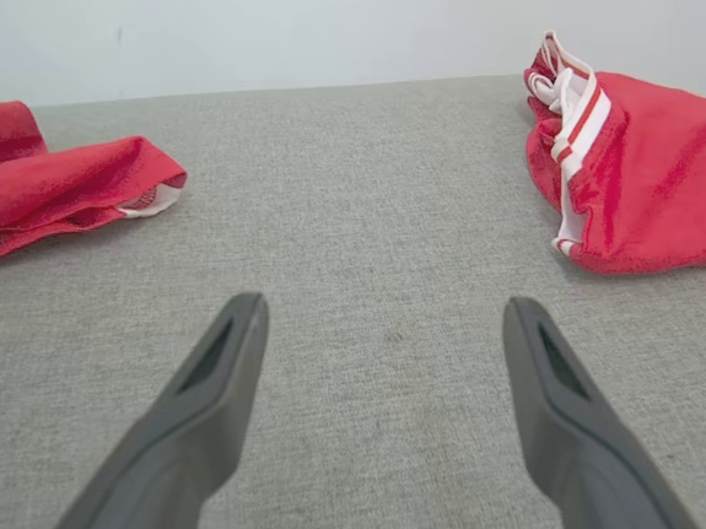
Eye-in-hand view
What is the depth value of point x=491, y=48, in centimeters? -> I'd say 66.0 centimeters.
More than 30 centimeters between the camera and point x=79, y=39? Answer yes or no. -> Yes
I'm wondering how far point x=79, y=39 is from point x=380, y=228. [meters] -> 0.477 meters
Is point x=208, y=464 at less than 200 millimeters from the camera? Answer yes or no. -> Yes
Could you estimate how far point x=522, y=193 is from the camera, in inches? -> Depth: 12.0 inches.
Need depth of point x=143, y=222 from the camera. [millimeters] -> Roughly 278 millimeters.
